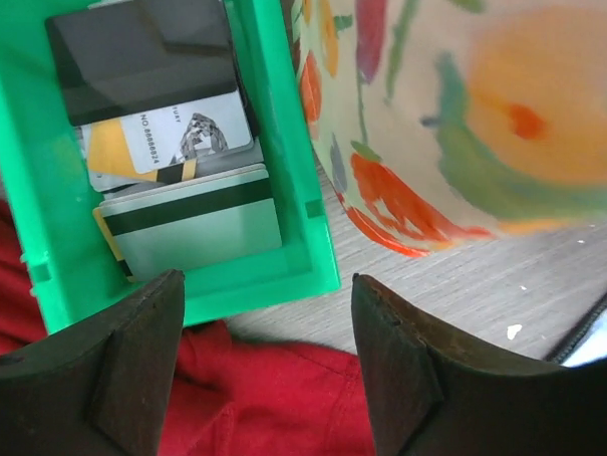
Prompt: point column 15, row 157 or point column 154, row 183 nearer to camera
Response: Point column 15, row 157.

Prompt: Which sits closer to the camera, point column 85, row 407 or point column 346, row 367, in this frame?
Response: Point column 85, row 407.

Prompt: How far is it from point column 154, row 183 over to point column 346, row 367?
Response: About 0.153 m.

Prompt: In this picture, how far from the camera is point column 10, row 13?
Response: About 0.174 m.

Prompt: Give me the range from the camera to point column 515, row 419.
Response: About 0.055 m.

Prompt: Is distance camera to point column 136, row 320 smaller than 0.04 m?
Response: No.

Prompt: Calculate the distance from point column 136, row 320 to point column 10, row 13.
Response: About 0.162 m.

